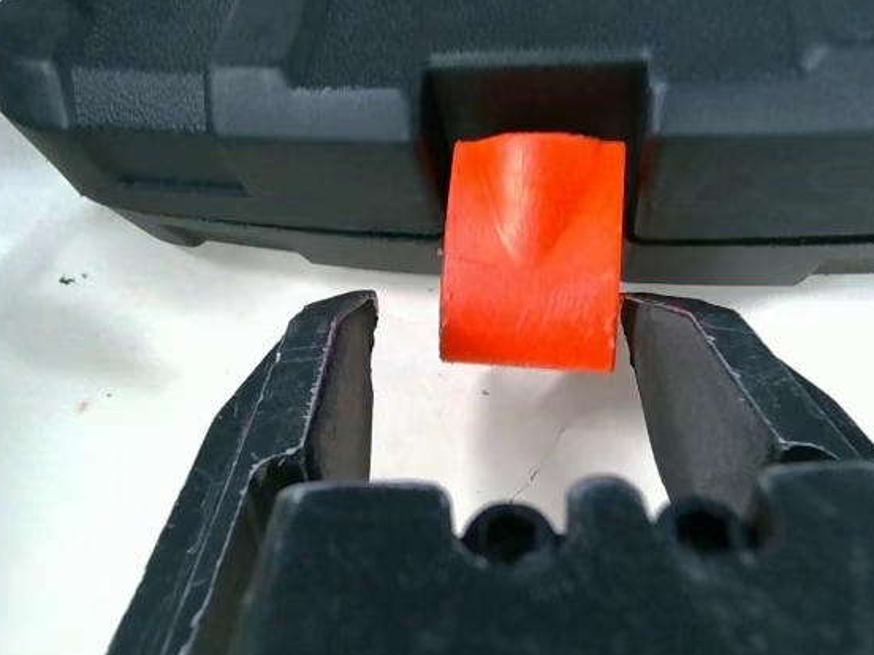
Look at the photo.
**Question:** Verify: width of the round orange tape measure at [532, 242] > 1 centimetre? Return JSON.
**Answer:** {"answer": true}

